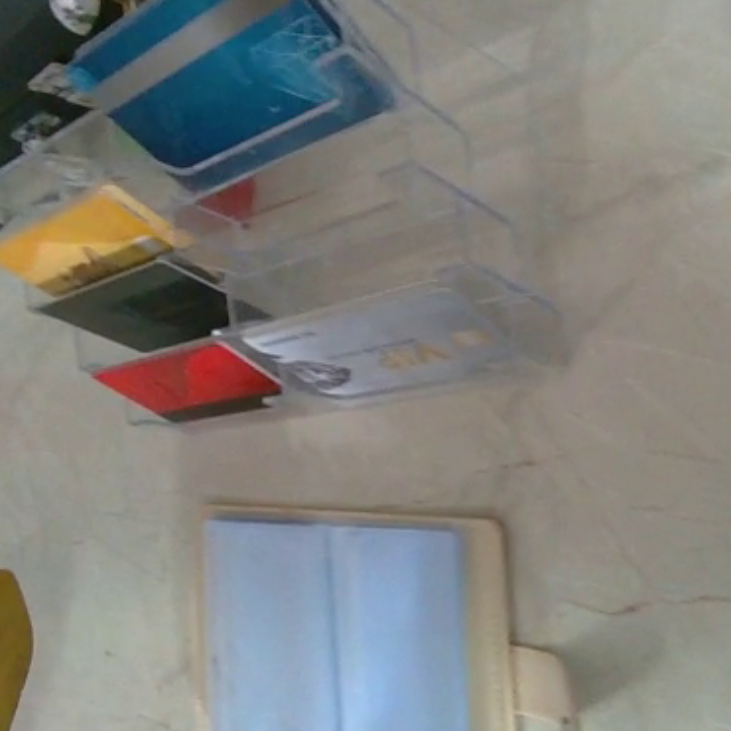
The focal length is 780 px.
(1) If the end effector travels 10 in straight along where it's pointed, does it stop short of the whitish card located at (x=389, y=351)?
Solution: no
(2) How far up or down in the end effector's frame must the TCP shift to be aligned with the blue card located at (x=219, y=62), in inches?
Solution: 1.6 in up
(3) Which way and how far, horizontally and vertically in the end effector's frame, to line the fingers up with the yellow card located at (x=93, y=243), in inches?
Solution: 4.4 in left / 1.0 in down
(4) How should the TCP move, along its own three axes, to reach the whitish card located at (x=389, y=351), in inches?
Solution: 0.2 in left / 2.0 in down / 6.2 in forward
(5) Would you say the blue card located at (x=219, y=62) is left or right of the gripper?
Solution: left
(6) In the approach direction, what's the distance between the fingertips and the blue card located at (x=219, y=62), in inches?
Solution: around 6.1 in
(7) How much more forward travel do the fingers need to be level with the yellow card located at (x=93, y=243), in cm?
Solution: around 19.3 cm
